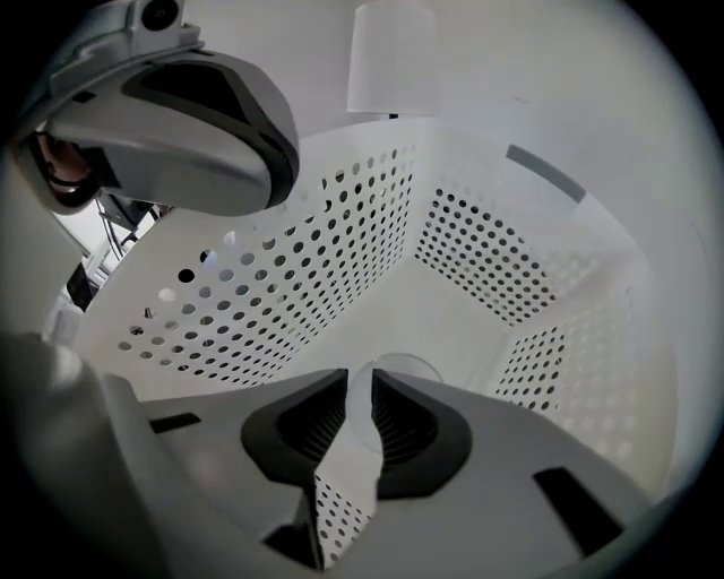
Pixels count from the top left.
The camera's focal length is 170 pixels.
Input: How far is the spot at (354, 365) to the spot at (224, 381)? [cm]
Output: About 15.3 centimeters.
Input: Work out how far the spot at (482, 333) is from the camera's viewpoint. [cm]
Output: About 22.3 centimeters.
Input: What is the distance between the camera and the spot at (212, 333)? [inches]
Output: About 3.8 inches.
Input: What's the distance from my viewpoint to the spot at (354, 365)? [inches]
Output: About 8.5 inches.
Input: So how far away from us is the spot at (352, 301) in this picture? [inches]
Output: About 9.0 inches.
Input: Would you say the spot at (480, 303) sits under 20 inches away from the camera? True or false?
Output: True.
